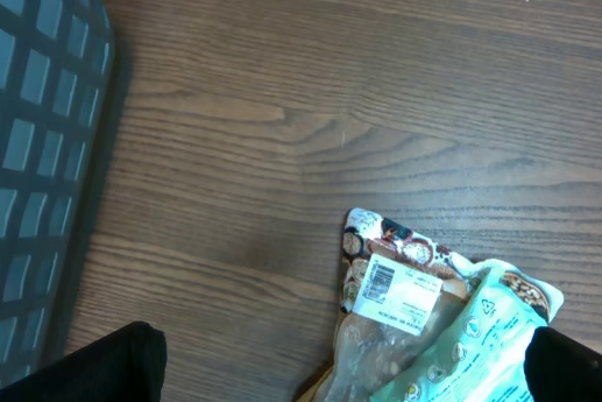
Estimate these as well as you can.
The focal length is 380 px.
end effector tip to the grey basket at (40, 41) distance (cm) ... 21
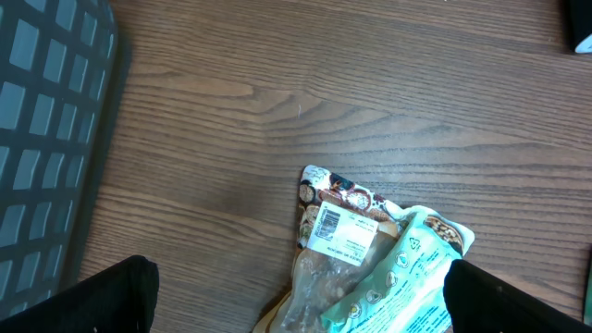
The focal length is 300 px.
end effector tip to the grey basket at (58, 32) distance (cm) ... 21
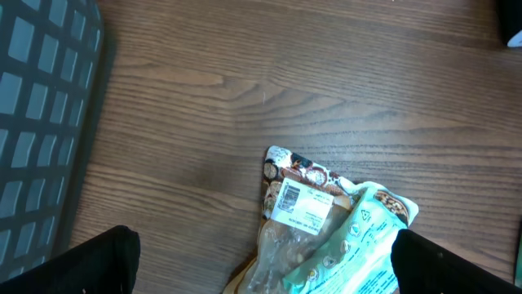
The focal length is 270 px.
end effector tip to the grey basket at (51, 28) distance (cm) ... 21
